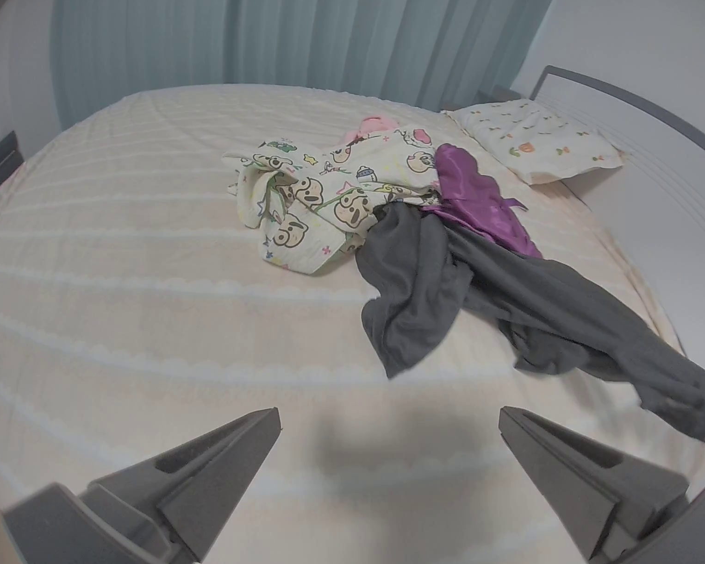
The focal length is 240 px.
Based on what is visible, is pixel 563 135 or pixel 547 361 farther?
pixel 563 135

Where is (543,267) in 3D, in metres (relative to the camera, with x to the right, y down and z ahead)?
(0.191, -0.017, 0.196)

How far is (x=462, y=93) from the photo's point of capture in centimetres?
115.7

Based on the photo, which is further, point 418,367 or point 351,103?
point 351,103

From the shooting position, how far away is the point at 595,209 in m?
0.53

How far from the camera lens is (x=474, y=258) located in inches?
9.29

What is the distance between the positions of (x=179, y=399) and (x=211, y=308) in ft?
0.27

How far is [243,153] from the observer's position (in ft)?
0.88

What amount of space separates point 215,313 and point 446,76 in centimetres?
163.7

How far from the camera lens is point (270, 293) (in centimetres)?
22.5

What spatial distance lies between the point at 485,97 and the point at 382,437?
1708 millimetres

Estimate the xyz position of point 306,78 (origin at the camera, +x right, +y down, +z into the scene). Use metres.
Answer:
(-0.289, -1.124, 1.113)

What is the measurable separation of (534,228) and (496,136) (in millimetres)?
467

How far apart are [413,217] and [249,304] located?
19.0 centimetres

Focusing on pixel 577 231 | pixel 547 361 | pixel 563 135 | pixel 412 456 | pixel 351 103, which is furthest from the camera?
pixel 351 103

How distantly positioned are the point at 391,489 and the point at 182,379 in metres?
0.18

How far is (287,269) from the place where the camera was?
0.24 meters

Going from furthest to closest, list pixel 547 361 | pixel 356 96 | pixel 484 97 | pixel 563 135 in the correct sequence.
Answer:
pixel 484 97 > pixel 356 96 > pixel 563 135 > pixel 547 361

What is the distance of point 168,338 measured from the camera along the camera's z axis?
181 millimetres

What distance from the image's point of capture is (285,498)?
0.402ft

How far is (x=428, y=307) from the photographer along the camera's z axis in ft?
0.71

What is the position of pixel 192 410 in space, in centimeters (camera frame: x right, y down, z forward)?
(-12.2, 9.3, 15.0)

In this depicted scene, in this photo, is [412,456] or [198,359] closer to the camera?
[412,456]
